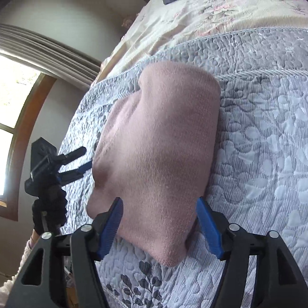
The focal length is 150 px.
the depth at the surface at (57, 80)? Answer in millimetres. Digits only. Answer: 1040
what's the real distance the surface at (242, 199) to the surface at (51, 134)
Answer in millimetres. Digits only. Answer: 1471
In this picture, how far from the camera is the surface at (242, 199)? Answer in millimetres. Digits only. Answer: 139
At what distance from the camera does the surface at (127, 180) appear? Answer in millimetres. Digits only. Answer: 181
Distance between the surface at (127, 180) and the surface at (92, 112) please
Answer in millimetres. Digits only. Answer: 477
